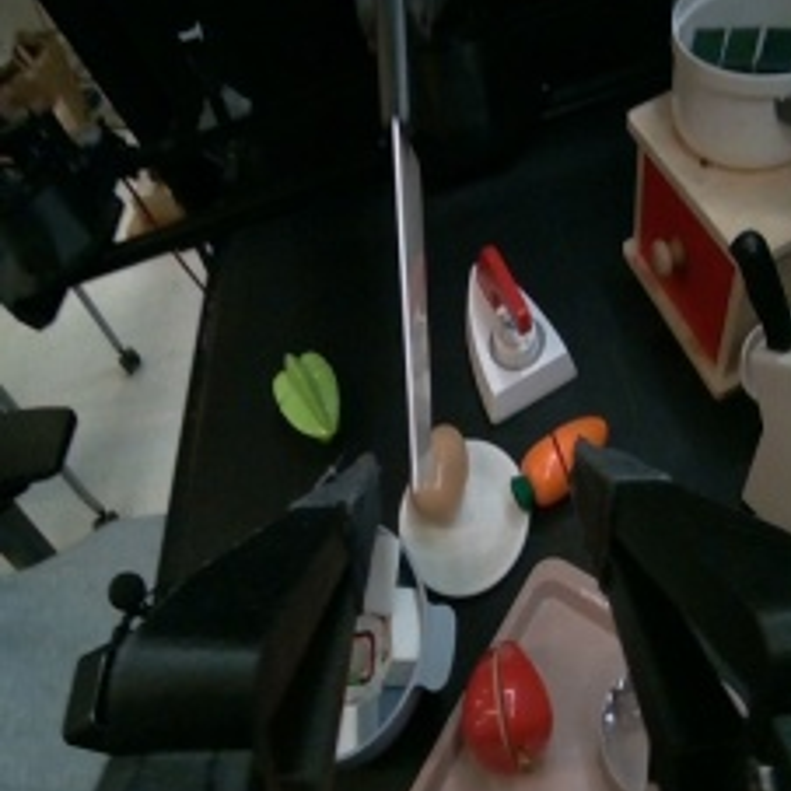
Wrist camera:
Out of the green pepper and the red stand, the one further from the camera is the green pepper.
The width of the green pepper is 59 mm.
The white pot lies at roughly 365 mm from the camera.
